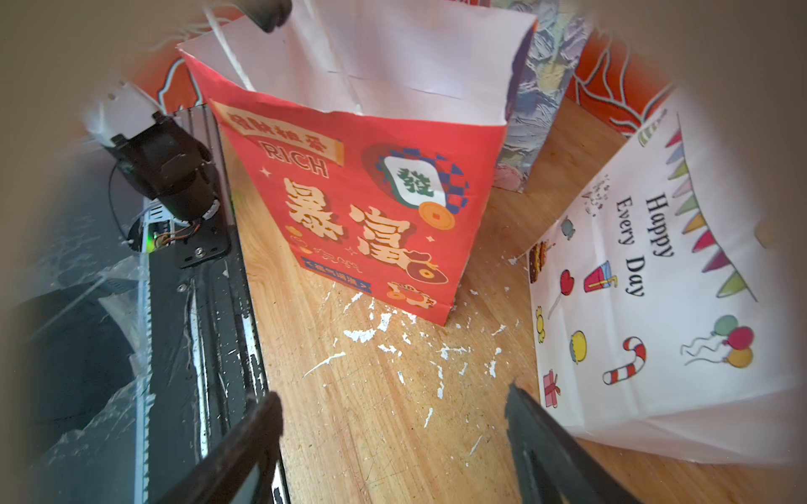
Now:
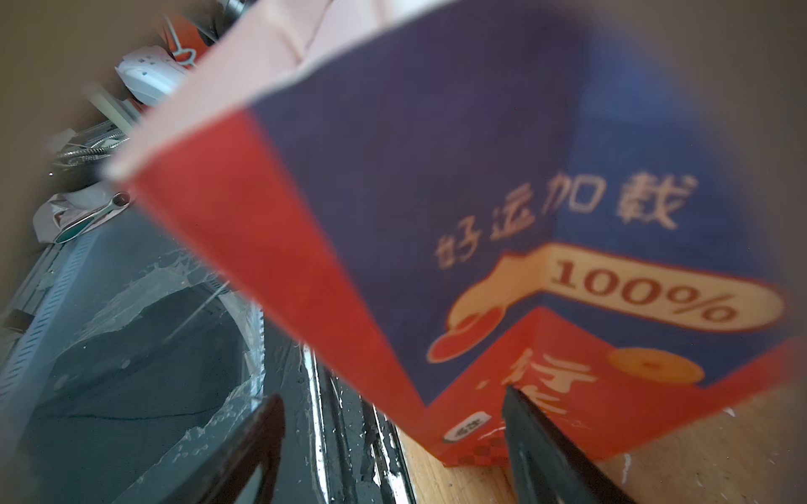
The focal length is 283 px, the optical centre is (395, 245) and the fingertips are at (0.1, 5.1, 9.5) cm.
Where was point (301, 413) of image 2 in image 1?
[187, 406]
